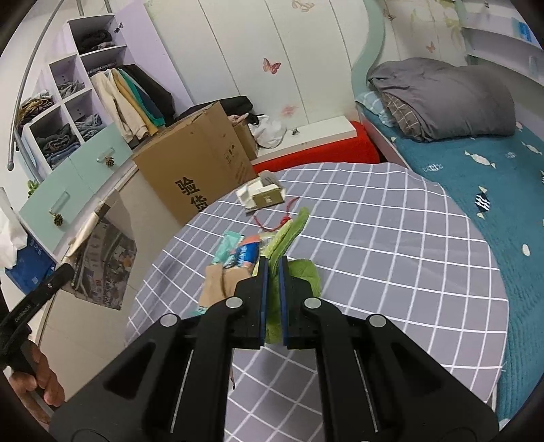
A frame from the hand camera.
Input: Of the teal packet at <228, 243> and the green leaf sprig at <289, 235>, which one is farther from the camera?
Output: the teal packet
Input: Checking: how far is the blue wrapper at <245, 255> from my camera right now?
Output: 27.5 cm
Input: Range to the small torn box at <260, 196>?
Output: 35.1 cm
Input: Is point <249, 39> nearer to the point the photo was taken from than point <366, 232>?
Output: no
Input: I want the one farther from the camera, point <247, 265> or point <246, 157>.
Output: point <246, 157>
Input: checking depth order, point <269, 68> or point <128, 90> nearer the camera?
Output: point <128, 90>
